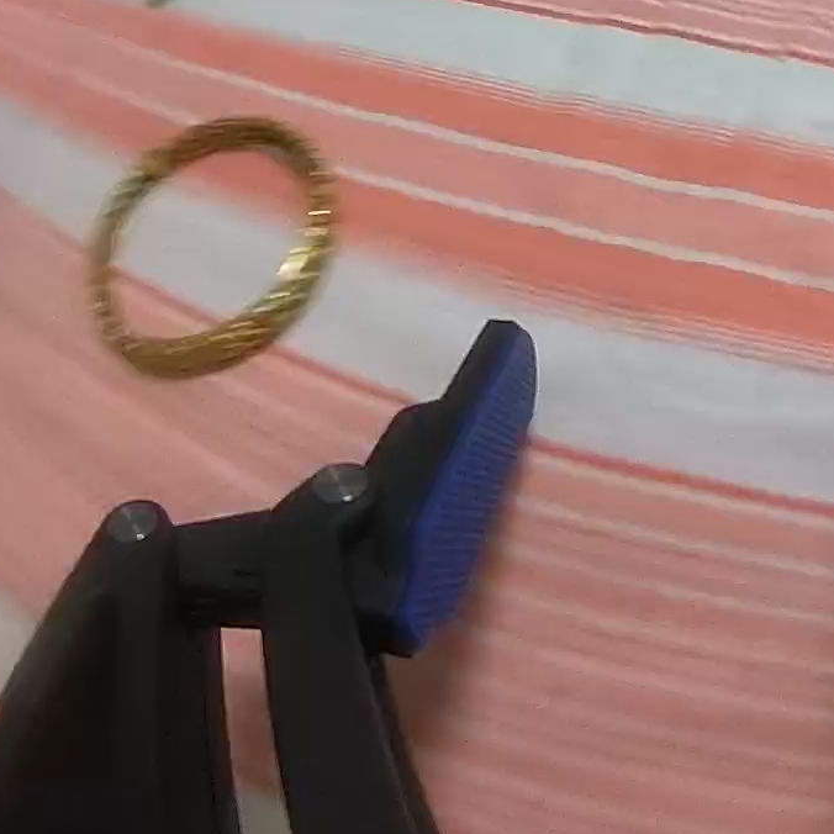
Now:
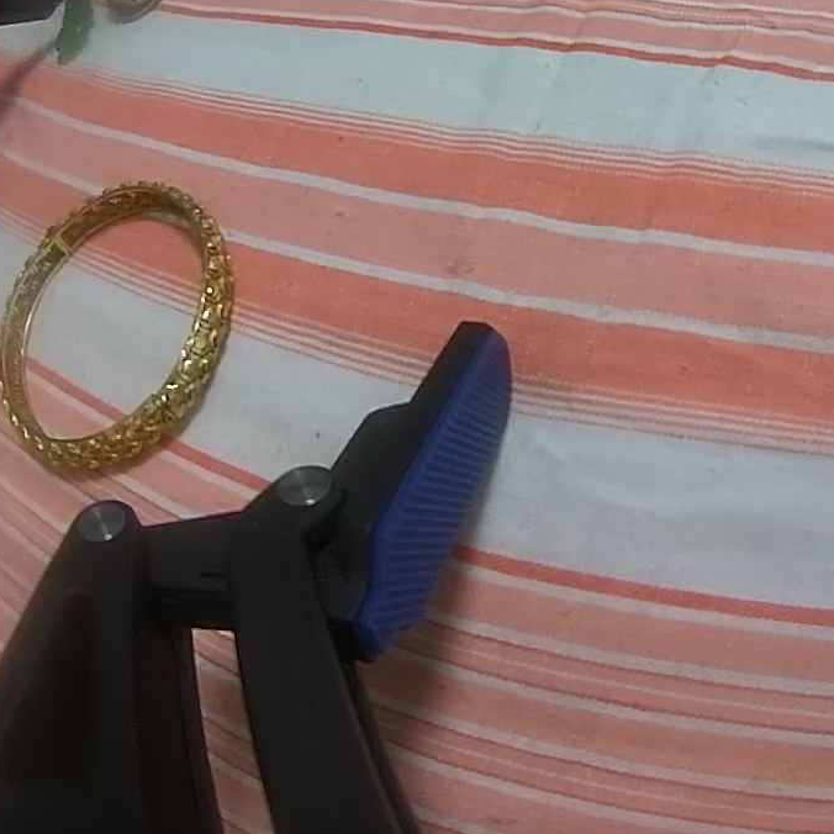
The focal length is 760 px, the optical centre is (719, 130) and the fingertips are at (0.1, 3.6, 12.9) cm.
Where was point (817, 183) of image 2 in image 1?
out of view
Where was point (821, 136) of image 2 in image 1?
out of view
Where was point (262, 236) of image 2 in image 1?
[364, 170]
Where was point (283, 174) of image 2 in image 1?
[383, 118]
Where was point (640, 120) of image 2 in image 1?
[712, 96]
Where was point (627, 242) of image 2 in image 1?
[699, 196]
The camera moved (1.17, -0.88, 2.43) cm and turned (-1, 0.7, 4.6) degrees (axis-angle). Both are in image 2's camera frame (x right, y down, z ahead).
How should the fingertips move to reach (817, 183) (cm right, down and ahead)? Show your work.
Match in image 1: out of view, so can't triangulate
Estimated depth ≈ 14.5 cm
Right of the camera = (x - centre x) · depth / focal length = (817 - 719) · 14.5 / 760 = 1.9 cm
Down from the camera = (y - centre y) · depth / focal length = (183 - 130) · 14.5 / 760 = 1.0 cm
From the fingertips = (right, down, depth) - fingertips = (1.9, 1.0, 14.5) - (0.1, 3.6, 12.9) = (1.8, -2.6, 1.6) cm
Would the fingertips close on that exact spot? no
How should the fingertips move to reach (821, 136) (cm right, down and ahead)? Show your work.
Match in image 1: out of view, so can't triangulate
Estimated depth ≈ 15.2 cm
Right of the camera = (x - centre x) · depth / focal length = (821 - 719) · 15.2 / 760 = 2.0 cm
Down from the camera = (y - centre y) · depth / focal length = (136 - 130) · 15.2 / 760 = 0.1 cm
From the fingertips = (right, down, depth) - fingertips = (2.0, 0.1, 15.2) - (0.1, 3.6, 12.9) = (1.9, -3.5, 2.3) cm
Would the fingertips close on that exact spot? no
